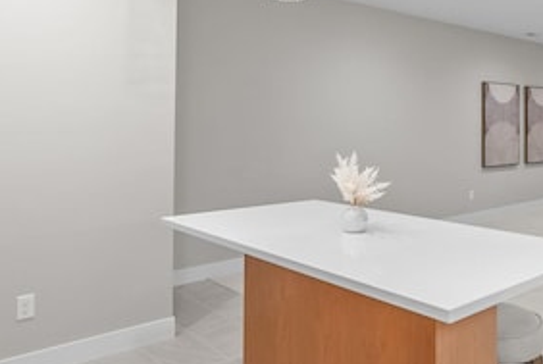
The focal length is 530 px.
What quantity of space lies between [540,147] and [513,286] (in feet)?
23.3

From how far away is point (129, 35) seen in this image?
3.22 metres

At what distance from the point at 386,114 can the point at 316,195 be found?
127 centimetres

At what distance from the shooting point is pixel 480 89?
21.8 feet

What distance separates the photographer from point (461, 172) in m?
6.51

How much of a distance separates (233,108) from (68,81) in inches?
70.9

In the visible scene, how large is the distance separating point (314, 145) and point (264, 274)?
3093 mm

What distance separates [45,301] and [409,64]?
4.33 m

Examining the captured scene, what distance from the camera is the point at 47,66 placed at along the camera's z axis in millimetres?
3027

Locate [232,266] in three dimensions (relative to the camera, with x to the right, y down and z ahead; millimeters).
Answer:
(-285, 706, 4879)

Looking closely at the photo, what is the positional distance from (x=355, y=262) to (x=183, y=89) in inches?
121

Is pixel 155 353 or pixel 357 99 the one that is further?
pixel 357 99

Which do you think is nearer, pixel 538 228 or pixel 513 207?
pixel 538 228

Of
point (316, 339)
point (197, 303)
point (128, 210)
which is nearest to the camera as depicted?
point (316, 339)

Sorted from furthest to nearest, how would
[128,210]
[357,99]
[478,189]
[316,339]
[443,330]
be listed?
[478,189], [357,99], [128,210], [316,339], [443,330]

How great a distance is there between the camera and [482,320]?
61.5 inches

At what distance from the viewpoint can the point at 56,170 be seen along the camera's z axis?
3114 millimetres

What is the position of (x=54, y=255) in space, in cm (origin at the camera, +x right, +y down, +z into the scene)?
(-109, 36, 317)

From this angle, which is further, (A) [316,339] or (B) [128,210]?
(B) [128,210]

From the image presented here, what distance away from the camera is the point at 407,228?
2.22 m

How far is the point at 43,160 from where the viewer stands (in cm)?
308

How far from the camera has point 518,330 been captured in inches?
68.8

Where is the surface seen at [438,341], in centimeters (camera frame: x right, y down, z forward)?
(47, 44, 147)
